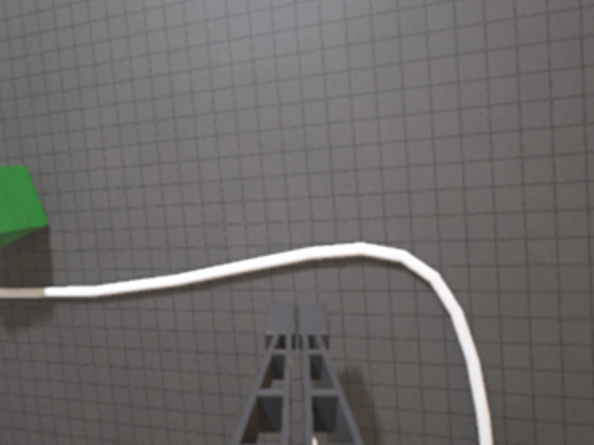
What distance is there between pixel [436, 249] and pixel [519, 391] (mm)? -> 63 millimetres
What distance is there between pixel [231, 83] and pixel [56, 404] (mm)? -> 198 millimetres
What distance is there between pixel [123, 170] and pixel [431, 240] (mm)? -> 145 millimetres
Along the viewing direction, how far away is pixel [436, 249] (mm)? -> 140 millimetres
